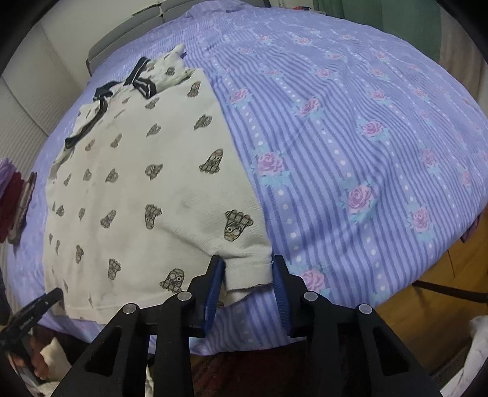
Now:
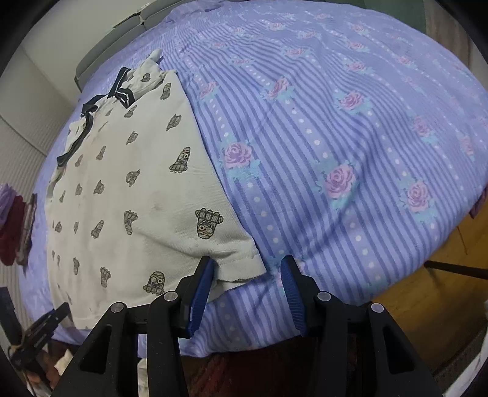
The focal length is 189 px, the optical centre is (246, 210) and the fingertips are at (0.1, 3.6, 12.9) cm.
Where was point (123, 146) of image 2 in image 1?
[142, 137]
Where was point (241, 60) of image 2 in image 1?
[271, 70]
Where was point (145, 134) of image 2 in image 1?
[169, 129]
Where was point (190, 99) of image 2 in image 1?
[220, 101]
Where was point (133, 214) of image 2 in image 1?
[156, 208]
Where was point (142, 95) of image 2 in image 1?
[165, 88]
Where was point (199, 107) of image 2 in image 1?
[230, 112]
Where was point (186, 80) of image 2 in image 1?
[214, 81]
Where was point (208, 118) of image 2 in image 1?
[240, 124]
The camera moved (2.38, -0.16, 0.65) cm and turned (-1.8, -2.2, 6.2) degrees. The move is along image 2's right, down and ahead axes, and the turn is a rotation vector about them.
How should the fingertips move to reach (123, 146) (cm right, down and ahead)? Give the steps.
Same point in image 1: (142, 137)
Lens distortion: too large to triangulate
Depth by eye ≈ 17.3 cm
Right of the camera ≈ -14.1 cm
Down from the camera ≈ -7.3 cm
From the fingertips = (right, down, depth) − fingertips = (-14.1, -7.3, 17.3) − (0.1, 3.6, 12.9) = (-14.2, -10.9, 4.4) cm
Would closing now pinch that exact spot? no
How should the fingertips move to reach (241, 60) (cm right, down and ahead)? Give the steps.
Same point in image 1: (271, 70)
Lens distortion: too large to triangulate
Depth by eye ≈ 16.2 cm
Right of the camera ≈ -0.5 cm
Down from the camera ≈ -16.9 cm
From the fingertips = (right, down, depth) − fingertips = (-0.5, -16.9, 16.2) − (0.1, 3.6, 12.9) = (-0.6, -20.5, 3.3) cm
Would closing now pinch that exact spot? no
